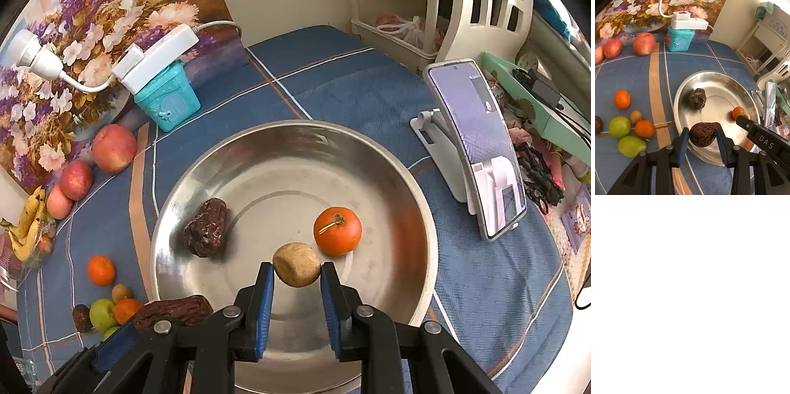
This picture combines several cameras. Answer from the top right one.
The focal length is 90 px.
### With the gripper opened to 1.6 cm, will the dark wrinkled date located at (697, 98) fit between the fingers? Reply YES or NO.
NO.

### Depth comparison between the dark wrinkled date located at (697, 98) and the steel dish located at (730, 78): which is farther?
The steel dish.

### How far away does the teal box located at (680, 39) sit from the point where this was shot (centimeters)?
22.6 cm.

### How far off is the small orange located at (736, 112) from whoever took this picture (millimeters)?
216 mm.

